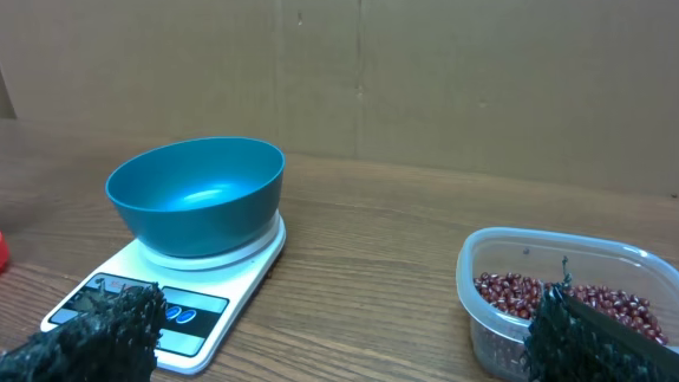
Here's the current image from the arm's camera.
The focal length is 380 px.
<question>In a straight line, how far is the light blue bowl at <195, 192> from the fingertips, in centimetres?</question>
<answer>39.7 centimetres</answer>
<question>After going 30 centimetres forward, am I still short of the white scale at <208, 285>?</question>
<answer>nope</answer>
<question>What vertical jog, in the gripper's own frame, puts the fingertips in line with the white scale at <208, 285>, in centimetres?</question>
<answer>down 16.7 centimetres</answer>
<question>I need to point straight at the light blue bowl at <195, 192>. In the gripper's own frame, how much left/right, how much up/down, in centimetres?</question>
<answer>left 18.5 centimetres, down 14.1 centimetres</answer>
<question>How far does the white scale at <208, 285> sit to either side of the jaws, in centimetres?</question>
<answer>left 12.9 centimetres</answer>
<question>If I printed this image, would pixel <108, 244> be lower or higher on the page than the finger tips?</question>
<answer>higher</answer>
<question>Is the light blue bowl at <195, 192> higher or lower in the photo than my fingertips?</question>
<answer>higher</answer>
